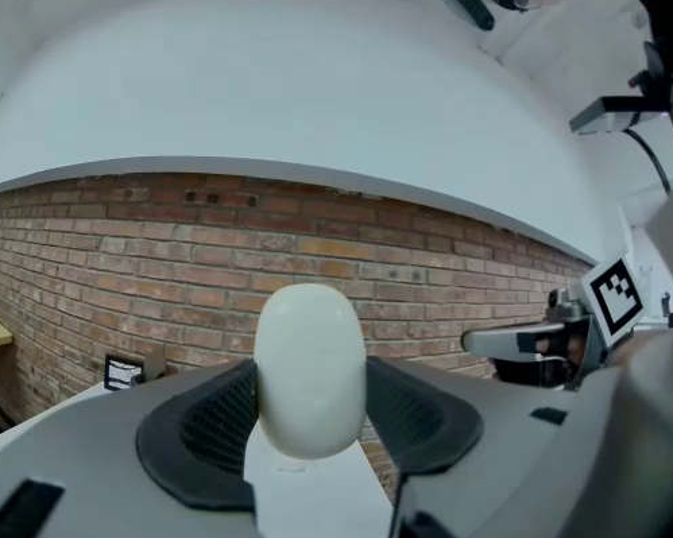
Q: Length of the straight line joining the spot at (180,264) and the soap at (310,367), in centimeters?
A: Best guess: 56.7 centimeters.
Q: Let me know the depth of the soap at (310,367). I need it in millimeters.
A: About 88 millimeters from the camera.
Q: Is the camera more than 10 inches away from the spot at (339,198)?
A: yes
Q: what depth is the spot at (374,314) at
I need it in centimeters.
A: The spot at (374,314) sits about 59.8 centimeters away.
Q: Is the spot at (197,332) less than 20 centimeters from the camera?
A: no
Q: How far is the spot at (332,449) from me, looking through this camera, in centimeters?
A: About 7.9 centimeters.
